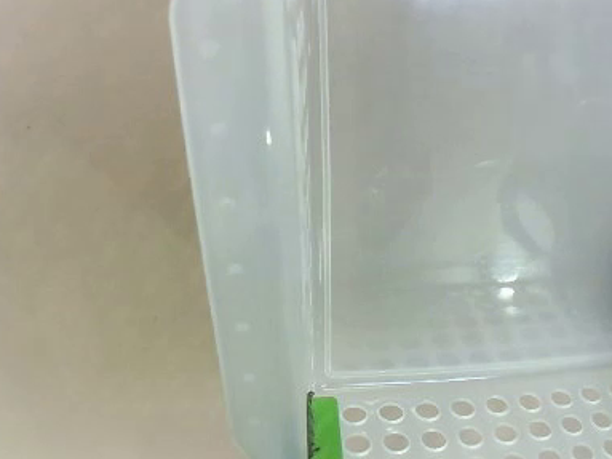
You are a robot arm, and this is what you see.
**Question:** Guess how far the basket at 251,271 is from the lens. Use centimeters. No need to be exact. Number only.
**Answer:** 9

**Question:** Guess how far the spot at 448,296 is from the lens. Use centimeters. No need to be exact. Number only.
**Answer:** 19

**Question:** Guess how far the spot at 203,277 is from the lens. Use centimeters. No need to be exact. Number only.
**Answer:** 19

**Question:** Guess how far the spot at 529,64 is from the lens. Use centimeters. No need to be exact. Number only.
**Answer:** 15

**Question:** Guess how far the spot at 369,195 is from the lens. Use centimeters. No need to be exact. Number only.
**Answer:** 17

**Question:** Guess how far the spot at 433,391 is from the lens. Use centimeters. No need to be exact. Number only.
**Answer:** 20

